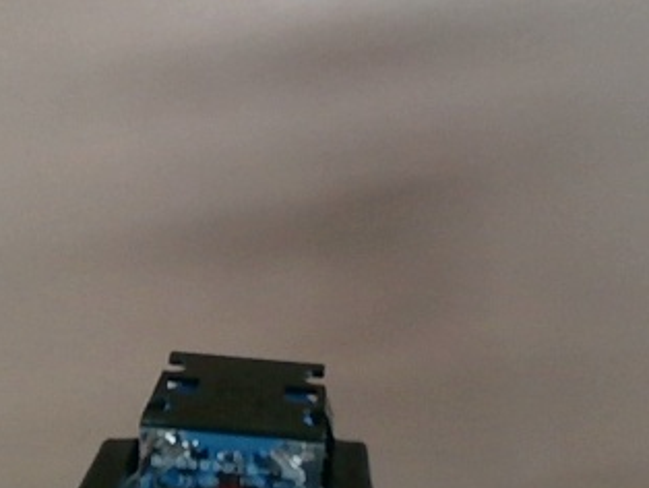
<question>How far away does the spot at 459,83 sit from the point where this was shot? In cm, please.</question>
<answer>39.8 cm</answer>
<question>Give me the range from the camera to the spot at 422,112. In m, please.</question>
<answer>0.403 m</answer>
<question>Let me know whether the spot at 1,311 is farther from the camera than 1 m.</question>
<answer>No</answer>
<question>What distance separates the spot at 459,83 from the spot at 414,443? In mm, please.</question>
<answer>203 mm</answer>
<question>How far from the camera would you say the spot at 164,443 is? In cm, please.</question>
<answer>13.9 cm</answer>
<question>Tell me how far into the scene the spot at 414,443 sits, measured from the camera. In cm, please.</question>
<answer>46.0 cm</answer>
